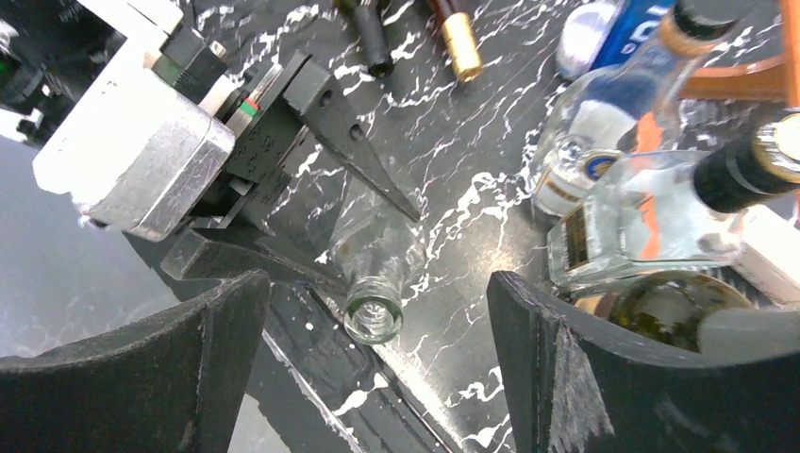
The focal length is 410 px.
Is the wine bottle at pixel (371,23) leftward or rightward of the gripper? left
Guess how far the wine bottle at pixel (371,23) is from the lens. 43 cm
